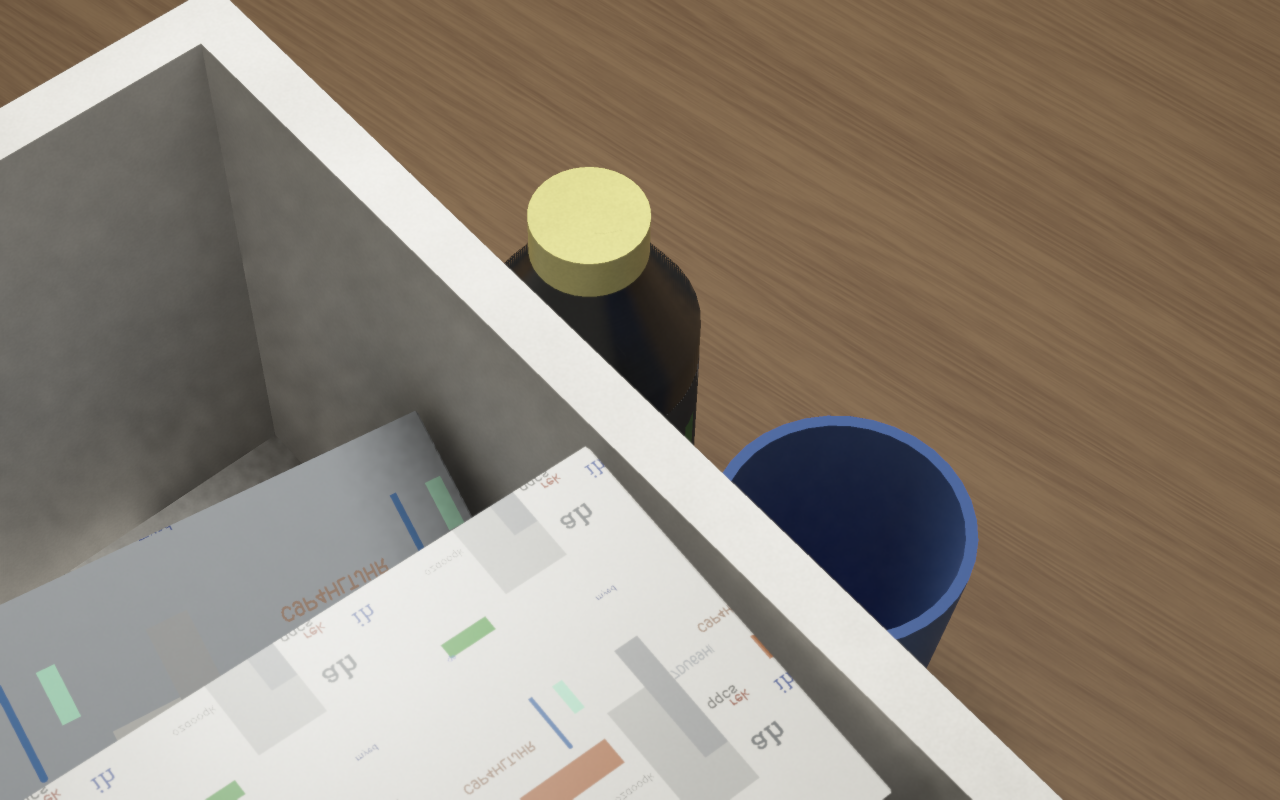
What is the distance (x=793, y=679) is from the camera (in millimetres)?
521

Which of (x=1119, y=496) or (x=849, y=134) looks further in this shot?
(x=849, y=134)

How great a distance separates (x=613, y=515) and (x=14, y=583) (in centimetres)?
24.1

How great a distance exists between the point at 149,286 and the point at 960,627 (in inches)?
9.52

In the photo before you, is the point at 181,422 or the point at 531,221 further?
the point at 181,422

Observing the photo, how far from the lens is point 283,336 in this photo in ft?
2.197

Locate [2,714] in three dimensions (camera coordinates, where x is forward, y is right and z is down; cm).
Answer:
(53.4, -13.6, 6.7)

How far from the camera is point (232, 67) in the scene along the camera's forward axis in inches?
23.14

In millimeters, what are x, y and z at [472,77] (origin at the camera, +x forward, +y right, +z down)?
(813, -54, -105)

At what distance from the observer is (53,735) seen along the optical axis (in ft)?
1.766

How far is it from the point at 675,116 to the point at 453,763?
36.6cm

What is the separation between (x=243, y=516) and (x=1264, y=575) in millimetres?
303

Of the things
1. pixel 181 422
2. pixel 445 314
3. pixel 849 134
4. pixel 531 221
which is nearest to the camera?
pixel 445 314

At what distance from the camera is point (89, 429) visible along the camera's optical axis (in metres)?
0.664

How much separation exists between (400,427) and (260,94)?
3.35 inches

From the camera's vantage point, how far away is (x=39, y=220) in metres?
0.594

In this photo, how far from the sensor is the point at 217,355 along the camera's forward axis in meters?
0.682

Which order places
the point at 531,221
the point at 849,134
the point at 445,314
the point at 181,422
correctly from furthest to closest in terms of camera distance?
1. the point at 849,134
2. the point at 181,422
3. the point at 531,221
4. the point at 445,314

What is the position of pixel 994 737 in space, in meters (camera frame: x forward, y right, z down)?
(0.491, 0.070, 0.066)

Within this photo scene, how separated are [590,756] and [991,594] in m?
0.246

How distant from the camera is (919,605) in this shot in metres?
0.651

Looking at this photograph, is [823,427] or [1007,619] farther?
[1007,619]

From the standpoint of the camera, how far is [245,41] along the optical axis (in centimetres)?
59.2
